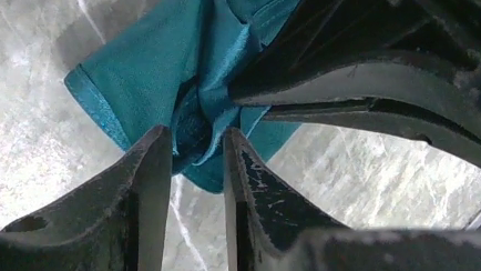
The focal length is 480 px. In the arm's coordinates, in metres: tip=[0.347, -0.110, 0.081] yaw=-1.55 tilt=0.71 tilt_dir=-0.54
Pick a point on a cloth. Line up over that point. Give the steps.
Cloth: at (150, 81)
Going straight down, the gripper lands at: (152, 91)
Offset right in the picture ≈ 0.000 m
Offset up in the picture ≈ 0.003 m
Picture right, in the arm's axes = (cos(yaw), sin(yaw)) = (cos(-1.55), sin(-1.55)) = (0.021, -1.000)
Picture up, in the arm's axes = (-sin(yaw), cos(yaw)) = (1.000, 0.021)
Move = offset right × picture right + offset up × picture up = 0.000 × (0.021, -1.000) + 0.003 × (1.000, 0.021) = (0.003, 0.000) m
Goal = tip + move = (0.347, -0.110) + (0.003, 0.000) = (0.350, -0.110) m
Distance to move = √(0.003² + 0.000²) = 0.003 m
Lined up before the move (within 0.02 m)? 0.003 < 0.02, so yes
